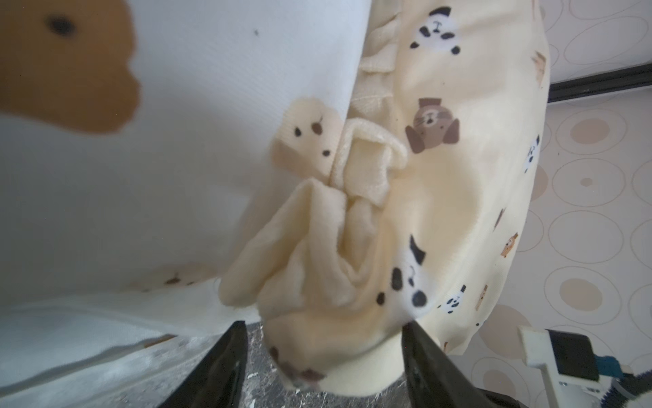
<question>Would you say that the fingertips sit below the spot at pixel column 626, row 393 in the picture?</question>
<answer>no</answer>
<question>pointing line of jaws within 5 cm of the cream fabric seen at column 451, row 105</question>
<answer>no</answer>
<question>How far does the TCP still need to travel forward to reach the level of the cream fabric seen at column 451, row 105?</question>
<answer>6.8 cm</answer>
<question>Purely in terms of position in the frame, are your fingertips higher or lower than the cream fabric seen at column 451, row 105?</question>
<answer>lower</answer>
